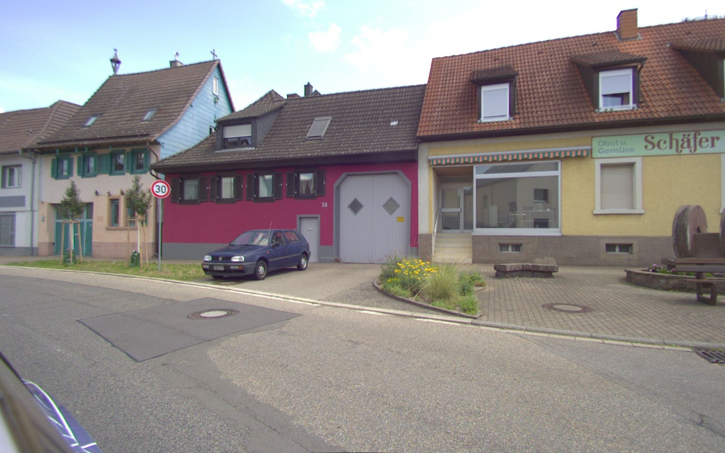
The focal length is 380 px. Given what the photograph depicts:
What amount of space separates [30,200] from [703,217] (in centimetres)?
3021

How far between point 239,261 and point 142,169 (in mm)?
13229

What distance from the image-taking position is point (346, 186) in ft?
52.5

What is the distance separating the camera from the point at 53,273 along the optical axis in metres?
13.4

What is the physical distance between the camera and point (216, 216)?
703 inches

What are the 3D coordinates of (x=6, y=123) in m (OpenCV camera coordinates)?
(-24.37, -6.89, 26.18)

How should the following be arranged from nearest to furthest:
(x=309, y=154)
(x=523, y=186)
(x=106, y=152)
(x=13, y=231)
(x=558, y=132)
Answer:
(x=558, y=132) → (x=309, y=154) → (x=523, y=186) → (x=106, y=152) → (x=13, y=231)

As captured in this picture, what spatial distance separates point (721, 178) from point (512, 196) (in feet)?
23.2

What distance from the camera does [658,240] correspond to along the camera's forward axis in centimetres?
1211

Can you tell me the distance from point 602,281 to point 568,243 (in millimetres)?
3853

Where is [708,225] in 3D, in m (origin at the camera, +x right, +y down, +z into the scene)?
(8.58, 0.02, 9.18)

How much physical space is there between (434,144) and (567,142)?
4.56 m

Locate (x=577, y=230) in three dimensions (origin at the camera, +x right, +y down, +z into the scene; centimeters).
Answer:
(757, 17, 1291)

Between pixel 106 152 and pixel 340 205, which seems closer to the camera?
pixel 340 205

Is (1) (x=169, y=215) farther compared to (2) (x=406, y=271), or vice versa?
(1) (x=169, y=215)

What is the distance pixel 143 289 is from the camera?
959 centimetres

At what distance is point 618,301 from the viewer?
22.9 feet

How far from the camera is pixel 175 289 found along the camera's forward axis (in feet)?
30.3

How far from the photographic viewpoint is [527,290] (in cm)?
823

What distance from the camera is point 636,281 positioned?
9055 millimetres

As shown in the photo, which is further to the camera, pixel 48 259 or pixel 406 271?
pixel 48 259

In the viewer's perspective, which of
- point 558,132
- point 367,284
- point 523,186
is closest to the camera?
point 367,284

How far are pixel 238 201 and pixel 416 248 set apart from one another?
8.49m
